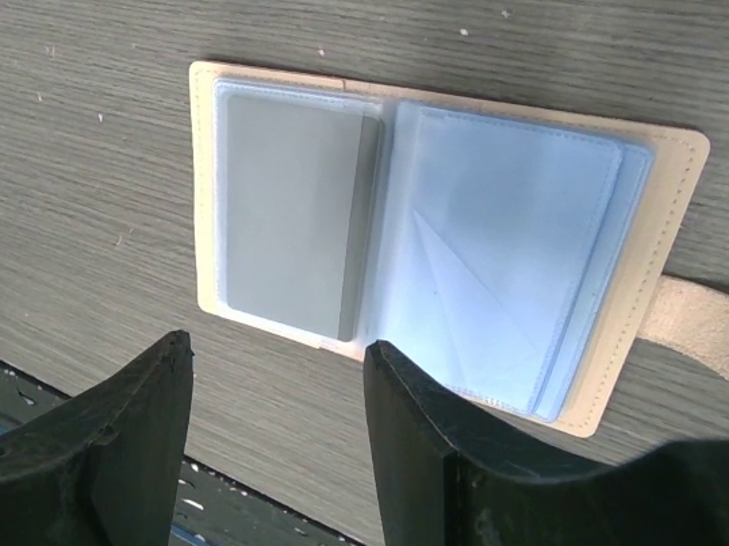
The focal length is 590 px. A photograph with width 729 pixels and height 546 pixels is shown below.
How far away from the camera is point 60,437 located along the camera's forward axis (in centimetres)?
7.5

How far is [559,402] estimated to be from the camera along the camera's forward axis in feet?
0.67

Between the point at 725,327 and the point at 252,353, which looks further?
the point at 252,353

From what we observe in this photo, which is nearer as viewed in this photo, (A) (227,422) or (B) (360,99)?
(B) (360,99)

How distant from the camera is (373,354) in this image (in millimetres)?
130

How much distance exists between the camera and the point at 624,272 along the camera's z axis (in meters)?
0.18

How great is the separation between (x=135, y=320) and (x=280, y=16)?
16.2cm

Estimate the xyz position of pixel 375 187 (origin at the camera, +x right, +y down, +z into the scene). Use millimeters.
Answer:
(3, -28, 196)

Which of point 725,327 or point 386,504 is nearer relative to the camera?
point 386,504

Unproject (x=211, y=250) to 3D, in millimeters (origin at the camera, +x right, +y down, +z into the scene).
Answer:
(-63, -9, 233)

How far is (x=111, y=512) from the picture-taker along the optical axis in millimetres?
74

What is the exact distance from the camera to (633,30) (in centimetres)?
15.9

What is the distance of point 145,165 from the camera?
23.4cm

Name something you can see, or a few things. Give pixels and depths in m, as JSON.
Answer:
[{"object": "card holder", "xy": [675, 184], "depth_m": 0.169}]

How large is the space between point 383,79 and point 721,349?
125 millimetres

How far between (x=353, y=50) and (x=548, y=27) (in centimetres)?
5.7

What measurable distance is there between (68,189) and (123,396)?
0.20m

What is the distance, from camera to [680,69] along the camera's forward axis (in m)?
0.16
